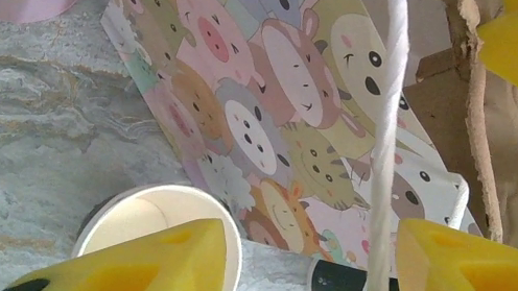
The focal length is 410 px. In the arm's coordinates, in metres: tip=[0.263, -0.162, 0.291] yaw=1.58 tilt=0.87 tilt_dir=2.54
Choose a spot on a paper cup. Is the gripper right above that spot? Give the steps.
Paper cup: at (145, 211)
Going straight down, the gripper lands at: (113, 201)
Offset right in the picture ~ 0.021 m
Offset up in the picture ~ -0.007 m
Picture right, in the arm's axes = (cos(yaw), sin(yaw)) = (cos(1.58), sin(1.58)) = (-0.009, 1.000)
Picture up, in the arm's axes = (-sin(yaw), cos(yaw)) = (-1.000, -0.009)
Move = offset right * picture right + offset up * picture up = 0.021 * (-0.009, 1.000) + (-0.007) * (-1.000, -0.009) = (0.007, 0.021) m
Target = tip + move = (0.263, -0.162) + (0.007, 0.021) = (0.270, -0.141) m
Length of the move = sqrt(0.007**2 + 0.021**2) = 0.022 m
Lined up (within 0.02 m)? 0.022 >= 0.02, so no
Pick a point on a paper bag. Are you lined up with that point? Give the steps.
Paper bag: at (238, 23)
Going straight down, the gripper lands at: (113, 201)
Offset right in the picture ~ 0.016 m
Offset up in the picture ~ 0.084 m
Picture right, in the arm's axes = (cos(yaw), sin(yaw)) = (cos(1.58), sin(1.58)) = (-0.009, 1.000)
Picture up, in the arm's axes = (-sin(yaw), cos(yaw)) = (-1.000, -0.009)
Move = offset right * picture right + offset up * picture up = 0.016 * (-0.009, 1.000) + 0.084 * (-1.000, -0.009) = (-0.084, 0.015) m
Target = tip + move = (0.263, -0.162) + (-0.084, 0.015) = (0.179, -0.147) m
Length of the move = sqrt((-0.084)**2 + 0.015**2) = 0.085 m
Lined up (within 0.02 m)? 0.085 >= 0.02, so no
